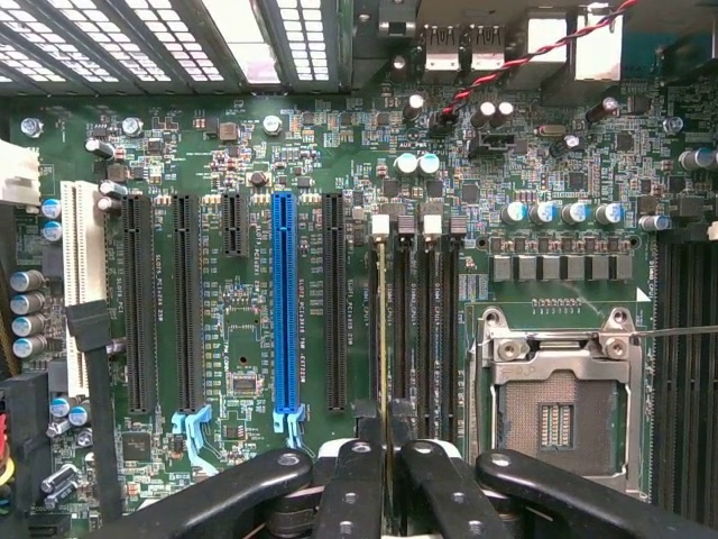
### Where along the depth axis is the green motherboard at column 246, row 302, counting from the camera?
7.4 inches

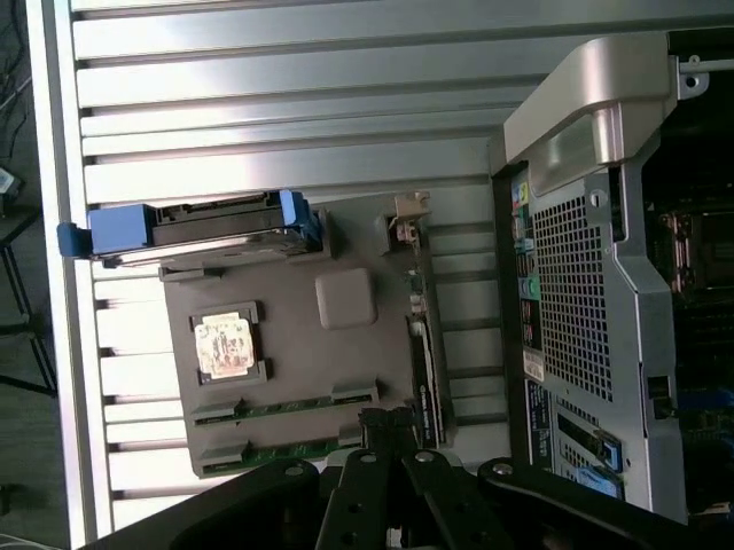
### Where along the depth axis is point column 219, row 350, counting from the camera?
13.8 inches

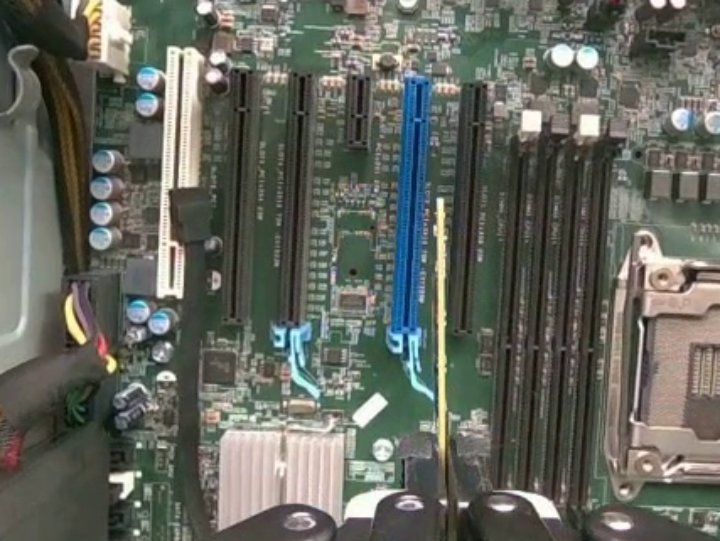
### Where along the depth axis is the green motherboard at column 361, row 248, counting from the camera?
9.6 inches

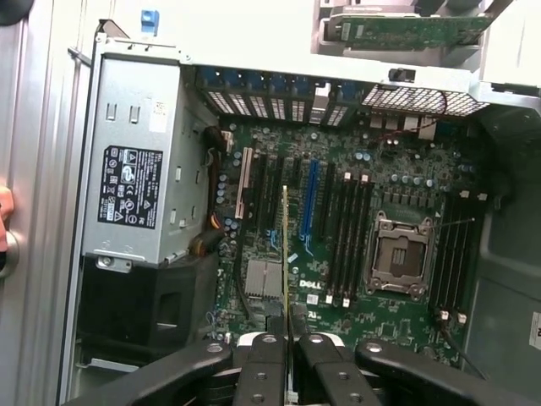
### Where along the depth axis is the motherboard at column 388, row 181, counting from the camera?
15.7 inches

